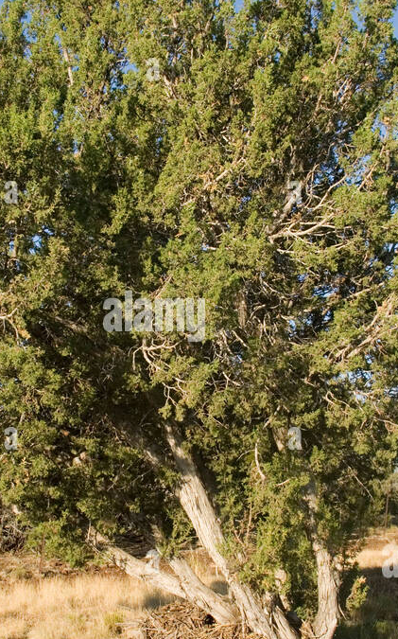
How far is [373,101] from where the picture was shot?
11628 mm

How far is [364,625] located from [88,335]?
940 cm

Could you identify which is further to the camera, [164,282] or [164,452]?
[164,452]

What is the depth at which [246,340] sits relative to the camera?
11.3 meters

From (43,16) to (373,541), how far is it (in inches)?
922

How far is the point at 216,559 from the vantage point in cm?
1206

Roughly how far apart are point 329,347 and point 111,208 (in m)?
3.46

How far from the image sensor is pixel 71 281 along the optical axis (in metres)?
9.85

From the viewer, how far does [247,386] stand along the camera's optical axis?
10731 mm

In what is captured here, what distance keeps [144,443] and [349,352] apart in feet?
11.1

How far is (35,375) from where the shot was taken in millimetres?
8859

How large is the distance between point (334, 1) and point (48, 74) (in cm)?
417

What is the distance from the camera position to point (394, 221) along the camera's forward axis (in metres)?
10.5

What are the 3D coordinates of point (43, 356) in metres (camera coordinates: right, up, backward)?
(-1.95, -0.46, -9.83)

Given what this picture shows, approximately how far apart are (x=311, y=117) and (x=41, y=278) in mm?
4802

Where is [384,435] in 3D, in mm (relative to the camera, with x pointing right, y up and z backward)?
(2698, -1705, -11738)

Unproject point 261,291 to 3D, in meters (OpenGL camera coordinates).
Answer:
(0.88, 0.39, -11.40)

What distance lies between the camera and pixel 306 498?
12.1 m

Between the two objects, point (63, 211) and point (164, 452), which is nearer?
point (63, 211)

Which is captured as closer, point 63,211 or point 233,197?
point 63,211

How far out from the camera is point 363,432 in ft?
37.2
